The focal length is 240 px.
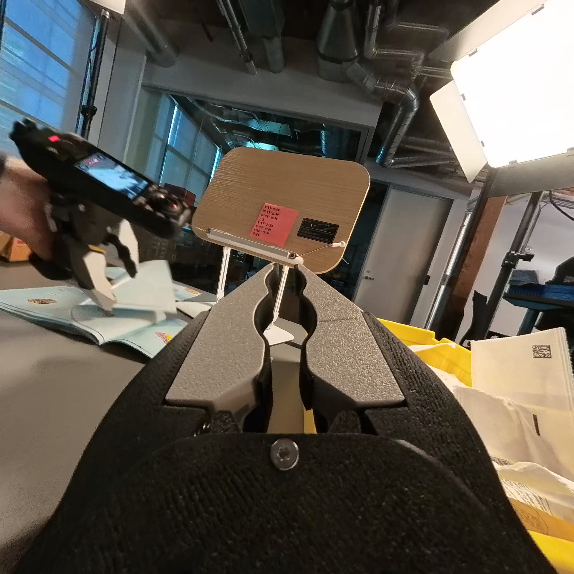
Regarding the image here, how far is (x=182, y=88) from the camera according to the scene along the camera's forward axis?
2940 millimetres

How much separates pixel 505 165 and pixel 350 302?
0.768m

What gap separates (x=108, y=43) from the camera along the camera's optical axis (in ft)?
9.320

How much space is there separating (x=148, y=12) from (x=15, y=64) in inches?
52.84

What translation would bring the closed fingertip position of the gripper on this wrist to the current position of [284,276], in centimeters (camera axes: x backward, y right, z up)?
(-32.1, -0.5, 0.8)

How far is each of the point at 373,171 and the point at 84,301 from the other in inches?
166.09

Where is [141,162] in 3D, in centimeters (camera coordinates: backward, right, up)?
(-335.5, -202.6, 173.1)

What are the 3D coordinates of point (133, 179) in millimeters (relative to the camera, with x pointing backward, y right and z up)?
(-214, -136, 96)

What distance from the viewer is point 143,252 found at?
11.946 ft

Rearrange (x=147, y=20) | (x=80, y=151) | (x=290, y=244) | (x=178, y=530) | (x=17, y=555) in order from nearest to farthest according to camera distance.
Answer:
(x=178, y=530) < (x=17, y=555) < (x=80, y=151) < (x=290, y=244) < (x=147, y=20)

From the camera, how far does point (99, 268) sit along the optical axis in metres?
0.258

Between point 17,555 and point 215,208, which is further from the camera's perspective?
point 215,208

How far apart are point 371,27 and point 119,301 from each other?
2.828 metres

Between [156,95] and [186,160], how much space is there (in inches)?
60.84

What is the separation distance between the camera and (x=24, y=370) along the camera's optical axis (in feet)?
0.695

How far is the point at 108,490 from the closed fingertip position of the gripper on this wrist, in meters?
0.123

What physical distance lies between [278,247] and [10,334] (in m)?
0.352

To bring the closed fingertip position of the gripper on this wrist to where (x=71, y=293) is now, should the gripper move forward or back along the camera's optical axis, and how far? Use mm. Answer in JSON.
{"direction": "forward", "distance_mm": 241}

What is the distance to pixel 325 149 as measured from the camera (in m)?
4.132

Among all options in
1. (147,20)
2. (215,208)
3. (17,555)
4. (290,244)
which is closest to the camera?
(17,555)

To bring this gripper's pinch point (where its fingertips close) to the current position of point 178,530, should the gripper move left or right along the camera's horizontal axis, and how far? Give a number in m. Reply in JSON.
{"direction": "left", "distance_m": 0.018}

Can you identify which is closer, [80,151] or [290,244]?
[80,151]

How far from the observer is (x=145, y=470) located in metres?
0.048

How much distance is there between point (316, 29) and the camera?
2.566 meters

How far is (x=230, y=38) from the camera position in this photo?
2783 millimetres

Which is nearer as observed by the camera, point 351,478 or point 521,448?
point 351,478

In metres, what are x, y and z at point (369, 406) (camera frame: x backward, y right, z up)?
(-0.063, 0.022, -0.031)
